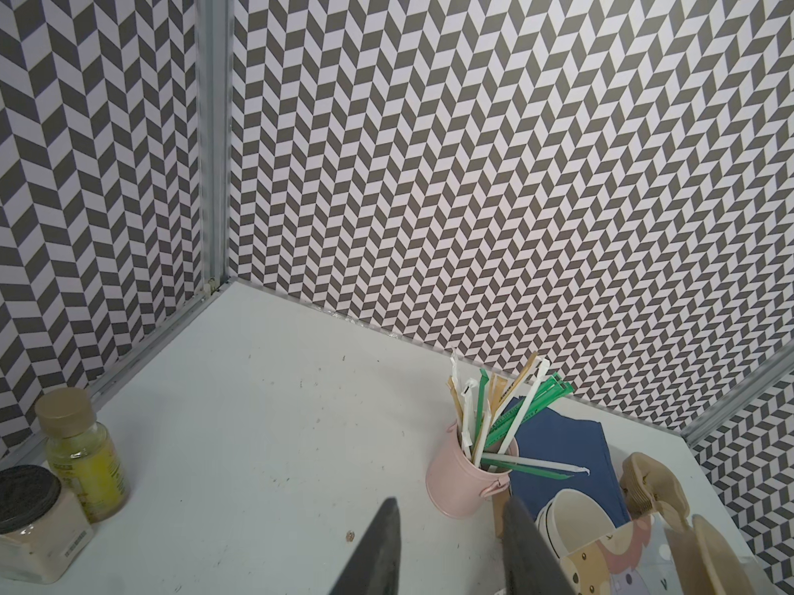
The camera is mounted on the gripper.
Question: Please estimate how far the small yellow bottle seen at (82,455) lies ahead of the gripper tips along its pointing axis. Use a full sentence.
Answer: For the fingertips to be even with the small yellow bottle seen at (82,455), the arm must advance 136 millimetres.

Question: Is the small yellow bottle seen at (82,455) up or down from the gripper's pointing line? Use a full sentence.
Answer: To aim directly at the small yellow bottle seen at (82,455), the end effector must shift, in its own frame, down.

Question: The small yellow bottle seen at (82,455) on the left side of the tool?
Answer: Yes

